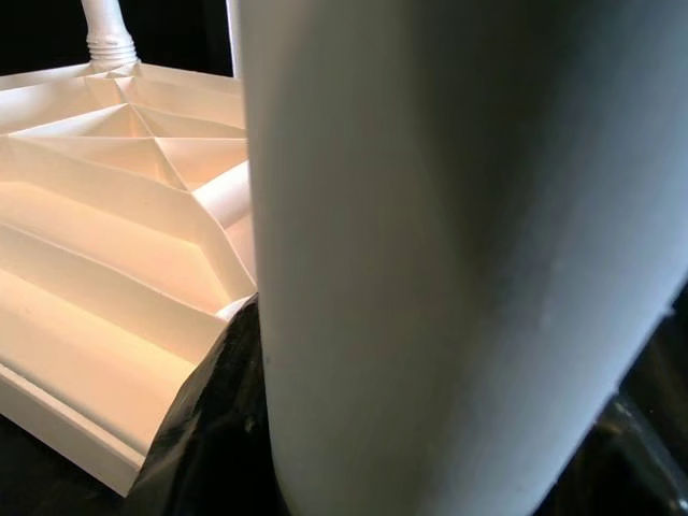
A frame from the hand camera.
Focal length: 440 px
Query: Which is closer: the spot at pixel [583, 49], the spot at pixel [63, 423]?
A) the spot at pixel [583, 49]
B) the spot at pixel [63, 423]
Result: A
Query: In this picture, how far from the camera is the spot at pixel [572, 87]?
A) 37 cm
B) 9 cm
C) 4 cm
D) 18 cm
Result: C
Query: Is the distance from the camera to the spot at pixel [65, 402] greater than the distance to the spot at pixel [321, 98]?
A) No
B) Yes
Result: B
